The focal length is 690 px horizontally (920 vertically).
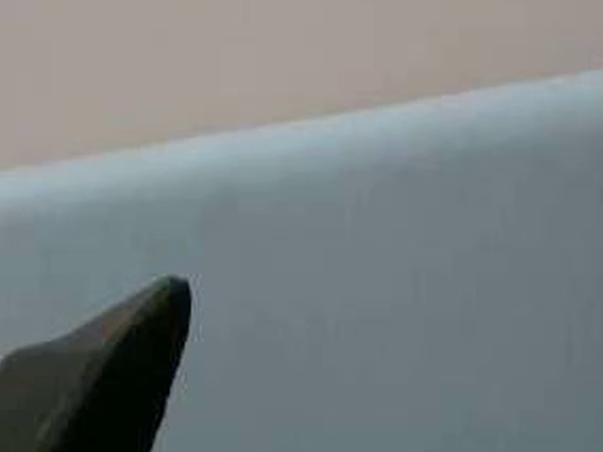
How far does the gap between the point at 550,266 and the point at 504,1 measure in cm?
27.9

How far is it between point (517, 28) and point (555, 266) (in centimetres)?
26.8

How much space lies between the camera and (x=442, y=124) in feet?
1.399

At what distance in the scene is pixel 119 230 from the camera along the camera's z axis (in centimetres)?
48.8

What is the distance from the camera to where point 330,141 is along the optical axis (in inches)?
17.25

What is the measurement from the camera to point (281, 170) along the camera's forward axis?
447 millimetres

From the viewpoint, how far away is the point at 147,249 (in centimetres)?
48.4

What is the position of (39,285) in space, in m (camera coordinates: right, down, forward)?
(-0.182, 0.033, 0.514)

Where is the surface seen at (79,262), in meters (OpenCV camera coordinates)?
(-0.150, 0.020, 0.501)

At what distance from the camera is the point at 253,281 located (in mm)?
486

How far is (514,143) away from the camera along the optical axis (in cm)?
42.0

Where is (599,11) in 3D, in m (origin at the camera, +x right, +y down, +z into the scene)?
(0.284, -0.154, 0.639)

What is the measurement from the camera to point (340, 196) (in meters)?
0.441

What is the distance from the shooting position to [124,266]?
1.613 ft
